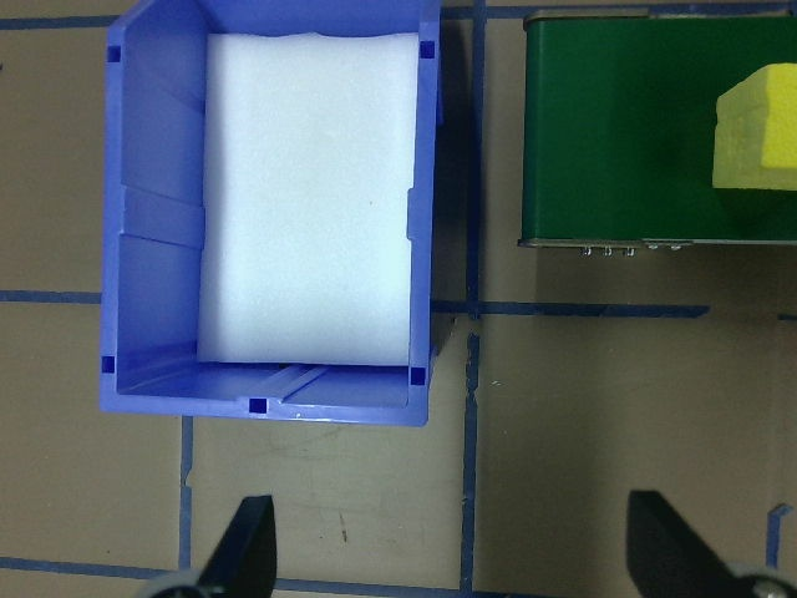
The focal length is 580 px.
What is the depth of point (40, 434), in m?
0.504
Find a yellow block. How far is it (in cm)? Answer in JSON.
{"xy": [756, 112], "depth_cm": 32.5}
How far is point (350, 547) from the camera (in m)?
0.479
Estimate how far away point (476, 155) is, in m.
0.461
